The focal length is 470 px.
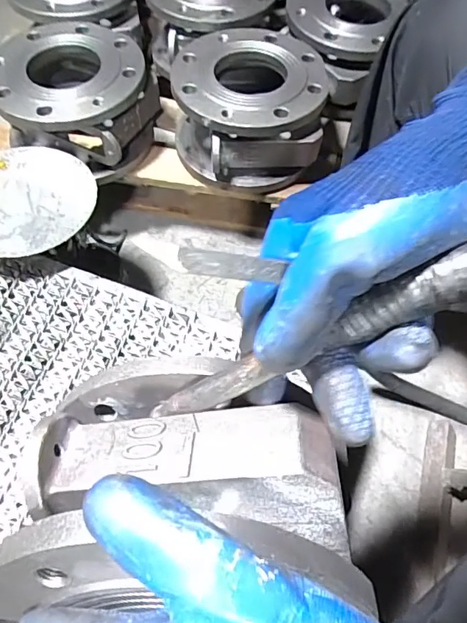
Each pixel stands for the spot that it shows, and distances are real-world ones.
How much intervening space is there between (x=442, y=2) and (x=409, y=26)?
1.03 inches

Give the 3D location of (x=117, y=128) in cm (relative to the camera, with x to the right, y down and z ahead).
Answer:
(-15.9, -25.0, 65.2)

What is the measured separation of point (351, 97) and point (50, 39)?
1.482 ft

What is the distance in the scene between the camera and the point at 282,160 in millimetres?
677

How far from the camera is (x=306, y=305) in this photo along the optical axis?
7.25 inches

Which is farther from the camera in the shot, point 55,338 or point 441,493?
point 441,493

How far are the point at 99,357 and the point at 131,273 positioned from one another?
299mm

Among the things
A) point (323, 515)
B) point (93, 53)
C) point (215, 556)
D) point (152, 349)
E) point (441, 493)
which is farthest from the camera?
point (93, 53)

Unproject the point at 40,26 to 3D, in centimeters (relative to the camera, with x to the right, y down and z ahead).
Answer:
(-27.3, -40.3, 67.6)

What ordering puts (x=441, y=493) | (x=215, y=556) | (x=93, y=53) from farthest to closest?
(x=93, y=53)
(x=441, y=493)
(x=215, y=556)

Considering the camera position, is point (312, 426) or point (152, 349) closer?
point (312, 426)

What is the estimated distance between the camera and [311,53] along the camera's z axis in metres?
0.699

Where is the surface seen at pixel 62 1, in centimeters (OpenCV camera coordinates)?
(-25.1, -45.4, 70.0)

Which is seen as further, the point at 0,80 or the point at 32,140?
the point at 32,140

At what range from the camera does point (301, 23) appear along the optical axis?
73.1cm

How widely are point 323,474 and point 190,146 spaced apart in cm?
61.1

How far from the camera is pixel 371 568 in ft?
1.905

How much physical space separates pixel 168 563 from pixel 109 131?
592 millimetres

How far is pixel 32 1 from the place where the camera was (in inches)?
27.30

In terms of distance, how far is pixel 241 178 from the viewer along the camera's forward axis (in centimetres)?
69.4

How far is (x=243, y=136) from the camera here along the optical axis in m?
0.624

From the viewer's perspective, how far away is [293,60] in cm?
68.3

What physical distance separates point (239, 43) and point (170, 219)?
0.292 metres
